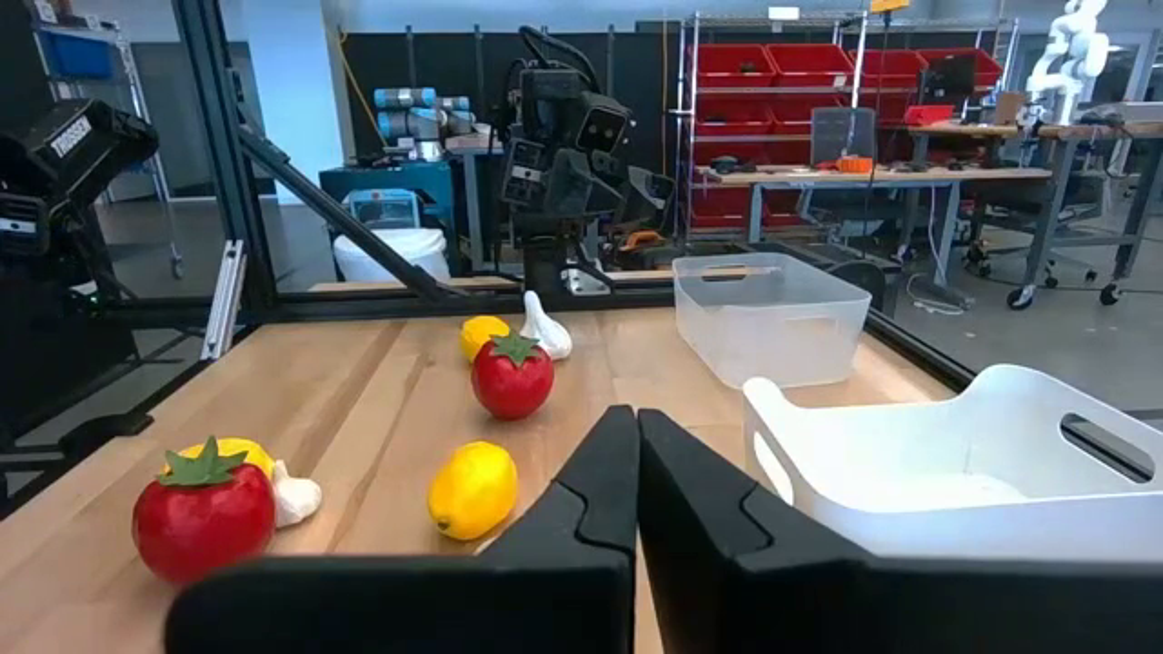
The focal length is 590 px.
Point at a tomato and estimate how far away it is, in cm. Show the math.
Location: (511, 364)
Opposite edges: (482, 347), (539, 403)
Apparent size = sqrt((539 - 482)^2 + (403 - 347)^2) = 80 px
Actual size: about 6.5 cm
Distance from the camera = focal length * actual size / apparent size = 590 * 6.5 / 80 = 47.9 cm
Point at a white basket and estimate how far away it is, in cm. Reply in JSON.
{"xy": [954, 478], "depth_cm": 38.4}
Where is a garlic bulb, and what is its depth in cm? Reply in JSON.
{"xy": [297, 491], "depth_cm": 37.0}
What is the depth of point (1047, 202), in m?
3.215
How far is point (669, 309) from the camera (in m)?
0.759
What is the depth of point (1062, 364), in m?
2.555
